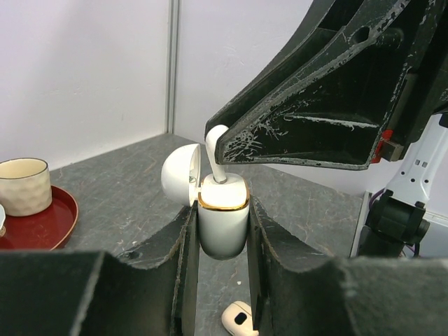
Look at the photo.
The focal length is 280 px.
Among the beige case at [241, 319] and the white charging case at [224, 227], the end effector's fingertips are closer to the white charging case.
The earbud at [211, 150] sits 3.3 cm from the gripper's fingertips.
